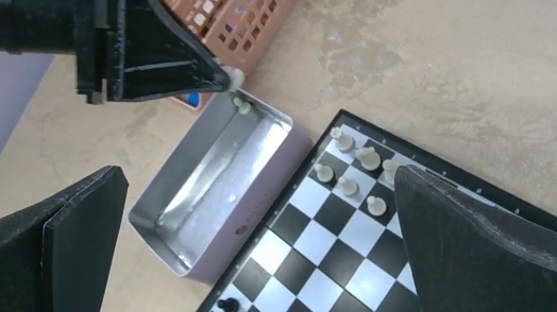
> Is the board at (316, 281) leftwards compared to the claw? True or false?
False.
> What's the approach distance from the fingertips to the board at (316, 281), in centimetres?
About 6.7 cm.
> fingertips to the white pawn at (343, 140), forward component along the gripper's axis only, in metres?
About 0.190 m.
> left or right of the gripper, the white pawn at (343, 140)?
Right.
